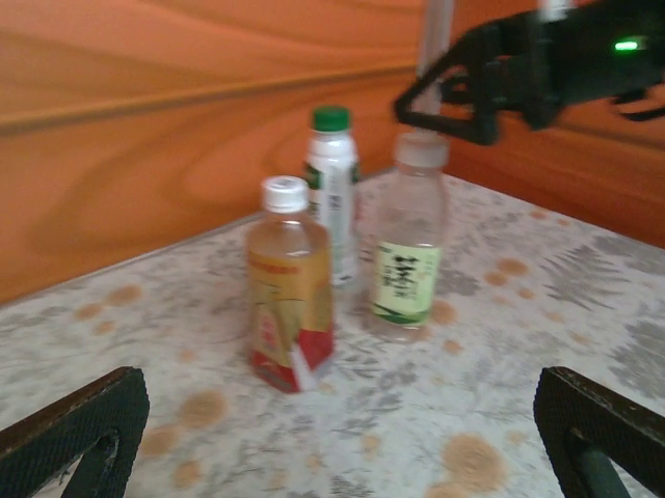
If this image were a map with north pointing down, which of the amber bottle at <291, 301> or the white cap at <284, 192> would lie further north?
the amber bottle
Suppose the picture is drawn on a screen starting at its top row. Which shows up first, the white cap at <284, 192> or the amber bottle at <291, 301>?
the white cap
